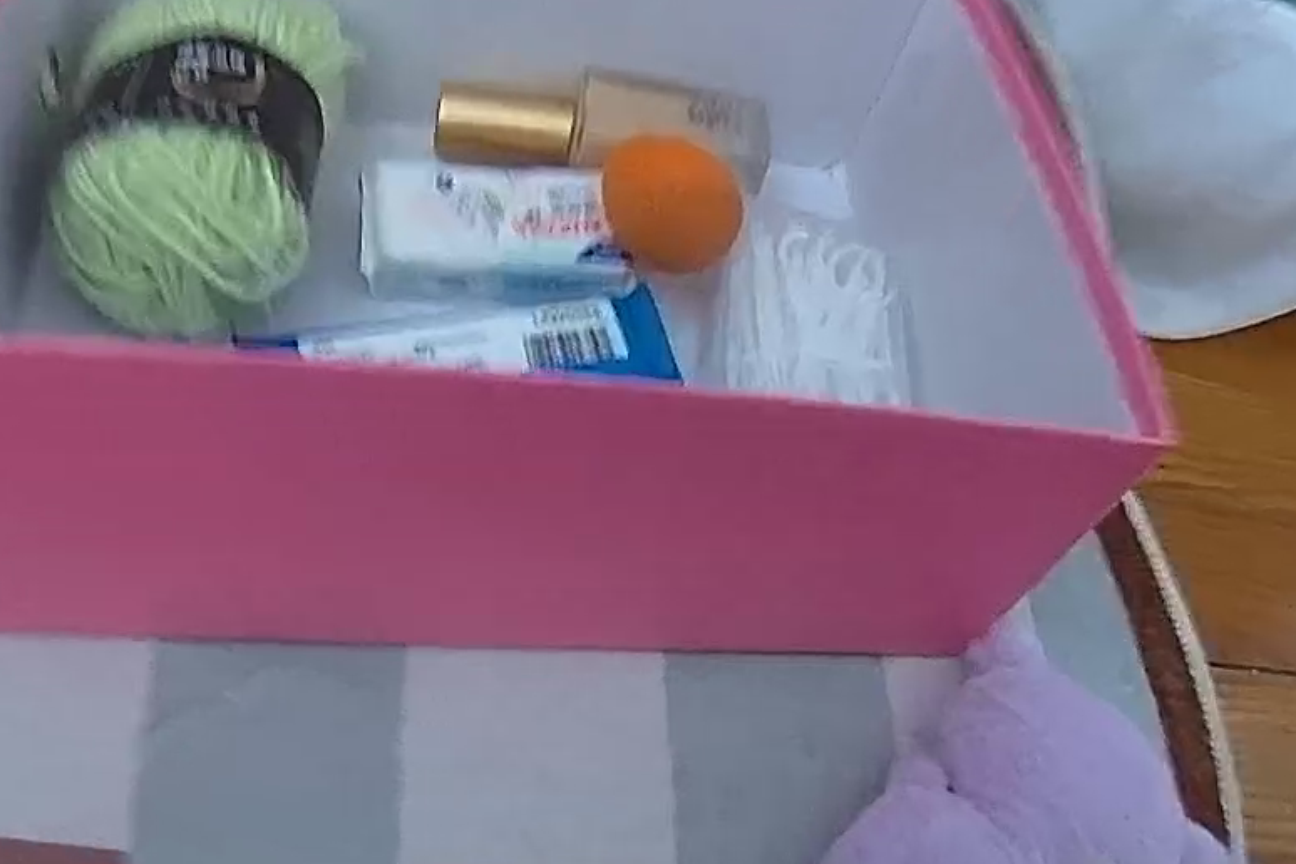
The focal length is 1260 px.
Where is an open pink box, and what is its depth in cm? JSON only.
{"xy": [483, 509], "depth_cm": 25.5}
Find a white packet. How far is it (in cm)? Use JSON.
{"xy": [483, 233], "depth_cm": 35.4}
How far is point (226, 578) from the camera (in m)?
0.27
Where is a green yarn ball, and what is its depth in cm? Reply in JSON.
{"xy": [190, 158], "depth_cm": 27.8}
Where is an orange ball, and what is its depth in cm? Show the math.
Pixel: (670, 200)
Edges: (601, 205), (745, 205)
Apparent size = 745 - 601 = 144 px
Actual size: about 4.2 cm
Depth = focal length * actual size / apparent size = 1260 * 4.2 / 144 = 36.8 cm
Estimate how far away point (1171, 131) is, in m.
0.39
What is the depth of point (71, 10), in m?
0.32
